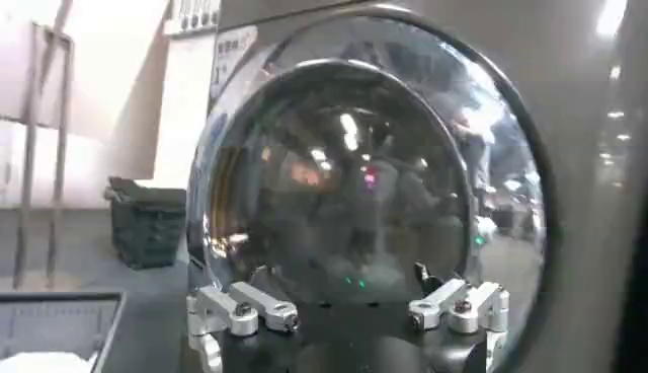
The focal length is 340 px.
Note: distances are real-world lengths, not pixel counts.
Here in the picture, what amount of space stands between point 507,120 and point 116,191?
70.11 inches

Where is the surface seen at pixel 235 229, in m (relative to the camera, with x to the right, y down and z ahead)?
(-0.165, 0.065, 0.598)

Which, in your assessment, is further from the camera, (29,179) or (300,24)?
(29,179)

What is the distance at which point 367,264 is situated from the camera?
486mm

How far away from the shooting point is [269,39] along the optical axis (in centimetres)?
56.8

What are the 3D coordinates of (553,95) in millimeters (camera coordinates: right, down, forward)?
(244, -105, 359)

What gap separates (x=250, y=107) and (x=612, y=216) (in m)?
0.49

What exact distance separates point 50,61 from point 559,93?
165.4 centimetres

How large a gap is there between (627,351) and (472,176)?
24.1 cm

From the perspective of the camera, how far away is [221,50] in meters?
0.64

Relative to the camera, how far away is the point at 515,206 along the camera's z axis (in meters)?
0.35

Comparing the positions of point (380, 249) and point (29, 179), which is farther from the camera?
point (29, 179)

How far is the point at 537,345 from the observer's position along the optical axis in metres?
0.36

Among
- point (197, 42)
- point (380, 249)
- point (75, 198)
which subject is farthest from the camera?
point (75, 198)

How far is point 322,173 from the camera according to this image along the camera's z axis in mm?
532

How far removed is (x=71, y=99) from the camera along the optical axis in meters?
1.41

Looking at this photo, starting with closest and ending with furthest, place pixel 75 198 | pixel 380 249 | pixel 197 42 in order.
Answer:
1. pixel 380 249
2. pixel 197 42
3. pixel 75 198

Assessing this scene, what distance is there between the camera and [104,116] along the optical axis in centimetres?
155.1

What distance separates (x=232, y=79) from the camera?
0.56 metres

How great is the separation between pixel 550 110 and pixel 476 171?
0.331ft

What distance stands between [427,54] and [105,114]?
5.399ft

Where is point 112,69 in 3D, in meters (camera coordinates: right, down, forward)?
(-0.966, -0.554, 1.490)

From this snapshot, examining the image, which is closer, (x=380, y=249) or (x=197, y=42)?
(x=380, y=249)
